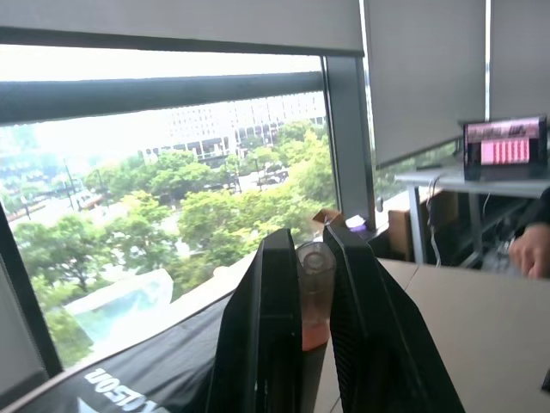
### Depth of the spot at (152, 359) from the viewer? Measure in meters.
0.464 meters

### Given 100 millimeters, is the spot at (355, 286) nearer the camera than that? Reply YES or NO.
YES

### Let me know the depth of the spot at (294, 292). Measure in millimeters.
68 millimeters

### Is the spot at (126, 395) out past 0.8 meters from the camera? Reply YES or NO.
NO

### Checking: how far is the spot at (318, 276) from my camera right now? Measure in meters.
0.080 meters

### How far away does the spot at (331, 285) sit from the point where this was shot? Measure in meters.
0.080 meters

